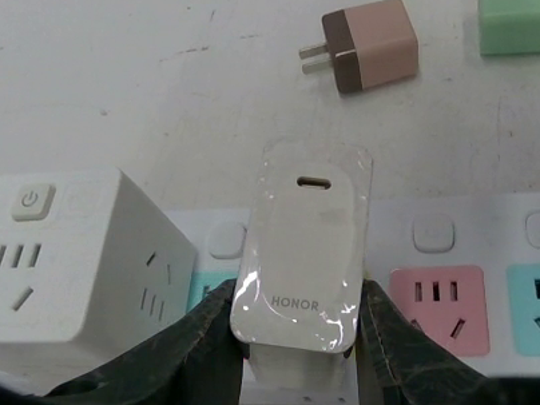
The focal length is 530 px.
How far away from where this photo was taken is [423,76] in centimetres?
28.1

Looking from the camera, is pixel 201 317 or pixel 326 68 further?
pixel 326 68

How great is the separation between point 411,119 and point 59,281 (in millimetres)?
185

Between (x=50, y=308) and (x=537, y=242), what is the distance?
164mm

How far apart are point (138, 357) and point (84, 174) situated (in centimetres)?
10.0

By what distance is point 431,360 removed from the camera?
3.31 inches

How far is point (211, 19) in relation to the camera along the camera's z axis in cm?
35.8

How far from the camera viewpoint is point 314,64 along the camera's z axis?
0.286 m

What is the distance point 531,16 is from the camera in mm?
250

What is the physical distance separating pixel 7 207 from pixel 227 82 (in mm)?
170

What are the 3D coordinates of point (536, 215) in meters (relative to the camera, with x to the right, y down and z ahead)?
(0.100, 0.005, 0.189)

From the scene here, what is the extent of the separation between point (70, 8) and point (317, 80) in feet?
0.720

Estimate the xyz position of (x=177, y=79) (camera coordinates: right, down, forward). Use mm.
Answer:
(-56, -75, 333)

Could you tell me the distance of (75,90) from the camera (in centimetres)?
35.5

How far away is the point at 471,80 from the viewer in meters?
0.270

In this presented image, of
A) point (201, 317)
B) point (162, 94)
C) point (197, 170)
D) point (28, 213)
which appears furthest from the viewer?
point (162, 94)

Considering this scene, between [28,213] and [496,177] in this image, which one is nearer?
[28,213]

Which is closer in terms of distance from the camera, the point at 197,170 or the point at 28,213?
the point at 28,213

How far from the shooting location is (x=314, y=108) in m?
0.289

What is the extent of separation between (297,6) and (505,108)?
15.4 centimetres

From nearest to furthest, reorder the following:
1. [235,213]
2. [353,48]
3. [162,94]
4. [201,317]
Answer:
[201,317] → [235,213] → [353,48] → [162,94]

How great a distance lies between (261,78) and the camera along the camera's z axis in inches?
12.37

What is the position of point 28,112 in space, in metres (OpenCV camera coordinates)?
(-0.154, -0.057, 0.355)
